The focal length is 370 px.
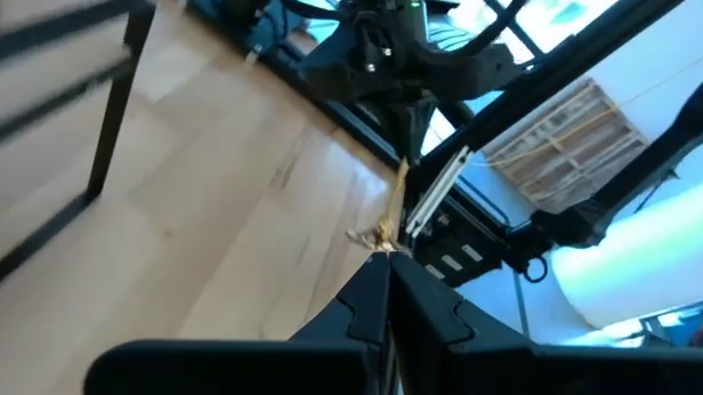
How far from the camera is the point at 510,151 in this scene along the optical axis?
332.8cm

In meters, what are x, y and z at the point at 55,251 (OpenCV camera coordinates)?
(-0.206, 0.038, 0.254)

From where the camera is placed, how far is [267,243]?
371 millimetres

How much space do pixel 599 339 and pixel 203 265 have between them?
3541 mm

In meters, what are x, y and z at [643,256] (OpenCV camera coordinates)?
(2.070, 0.418, 2.588)

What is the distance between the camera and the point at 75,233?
0.878ft

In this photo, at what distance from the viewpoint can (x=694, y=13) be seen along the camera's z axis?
2.32 metres

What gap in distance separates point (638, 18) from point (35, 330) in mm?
609

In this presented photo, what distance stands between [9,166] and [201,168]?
5.61 inches

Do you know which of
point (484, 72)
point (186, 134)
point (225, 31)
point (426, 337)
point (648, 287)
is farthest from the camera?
point (648, 287)

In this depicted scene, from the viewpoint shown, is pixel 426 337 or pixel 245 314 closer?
pixel 426 337

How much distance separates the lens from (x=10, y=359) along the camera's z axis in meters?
0.21

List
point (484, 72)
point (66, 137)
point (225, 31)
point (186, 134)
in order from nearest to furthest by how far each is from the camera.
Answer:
1. point (484, 72)
2. point (66, 137)
3. point (186, 134)
4. point (225, 31)

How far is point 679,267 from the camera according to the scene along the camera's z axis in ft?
8.06

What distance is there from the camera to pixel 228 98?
449mm

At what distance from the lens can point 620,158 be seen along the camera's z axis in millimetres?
2981

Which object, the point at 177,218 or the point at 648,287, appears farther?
the point at 648,287

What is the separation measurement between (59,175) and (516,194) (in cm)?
367.3

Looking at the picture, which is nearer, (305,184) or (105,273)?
(105,273)

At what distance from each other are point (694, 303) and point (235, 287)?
3.39m

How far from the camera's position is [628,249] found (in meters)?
2.67

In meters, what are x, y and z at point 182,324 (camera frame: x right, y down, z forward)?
(-0.130, 0.098, 0.280)

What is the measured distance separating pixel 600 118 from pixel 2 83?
11.341 ft
